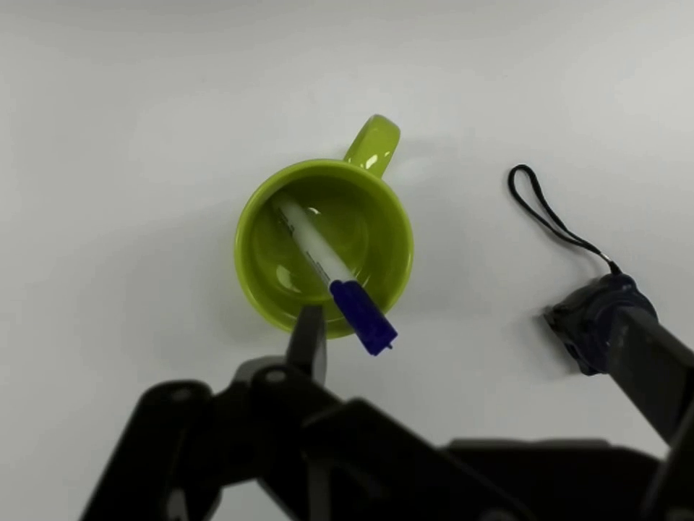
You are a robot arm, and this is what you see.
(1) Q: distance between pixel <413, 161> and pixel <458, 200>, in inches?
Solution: Approximately 1.6 in
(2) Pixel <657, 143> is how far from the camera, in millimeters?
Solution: Approximately 374 mm
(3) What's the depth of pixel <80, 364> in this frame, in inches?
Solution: Approximately 13.1 in
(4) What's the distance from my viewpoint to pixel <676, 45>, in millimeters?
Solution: Approximately 373 mm
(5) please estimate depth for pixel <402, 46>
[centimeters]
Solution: Approximately 34.8 cm
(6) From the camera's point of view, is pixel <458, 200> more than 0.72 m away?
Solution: No
